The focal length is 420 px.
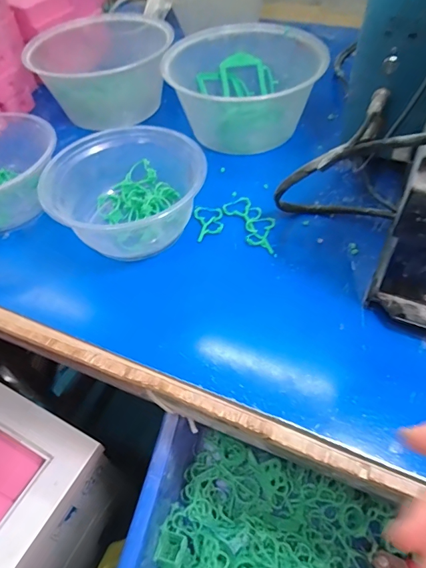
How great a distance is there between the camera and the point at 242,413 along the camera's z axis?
273 mm

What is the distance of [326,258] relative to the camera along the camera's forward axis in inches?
13.76

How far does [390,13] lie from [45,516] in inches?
19.99

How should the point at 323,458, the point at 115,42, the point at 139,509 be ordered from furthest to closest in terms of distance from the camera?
the point at 115,42 → the point at 139,509 → the point at 323,458

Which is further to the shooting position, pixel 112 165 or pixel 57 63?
pixel 57 63

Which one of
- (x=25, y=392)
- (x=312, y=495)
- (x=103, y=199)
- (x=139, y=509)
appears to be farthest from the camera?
(x=25, y=392)

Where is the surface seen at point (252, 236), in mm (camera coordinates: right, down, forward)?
(34, -41, 364)

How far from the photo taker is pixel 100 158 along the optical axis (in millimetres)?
390

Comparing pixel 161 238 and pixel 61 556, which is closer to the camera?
pixel 161 238

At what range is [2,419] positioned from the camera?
45.3 centimetres

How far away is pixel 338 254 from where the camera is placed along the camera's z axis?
0.352m

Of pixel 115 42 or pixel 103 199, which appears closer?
pixel 103 199

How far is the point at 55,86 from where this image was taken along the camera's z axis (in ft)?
1.547

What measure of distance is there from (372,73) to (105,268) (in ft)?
0.926

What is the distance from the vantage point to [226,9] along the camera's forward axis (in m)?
0.609

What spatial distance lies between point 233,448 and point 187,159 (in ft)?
0.859

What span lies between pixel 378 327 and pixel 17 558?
1.187 feet

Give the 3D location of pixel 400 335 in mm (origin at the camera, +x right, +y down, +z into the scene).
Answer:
(135, 37, 299)

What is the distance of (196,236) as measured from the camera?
0.372 meters

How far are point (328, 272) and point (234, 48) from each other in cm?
30.4

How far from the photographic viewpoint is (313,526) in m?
0.343

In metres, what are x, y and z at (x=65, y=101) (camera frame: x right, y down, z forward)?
(-0.174, -0.214, 0.489)

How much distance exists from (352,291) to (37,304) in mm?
279
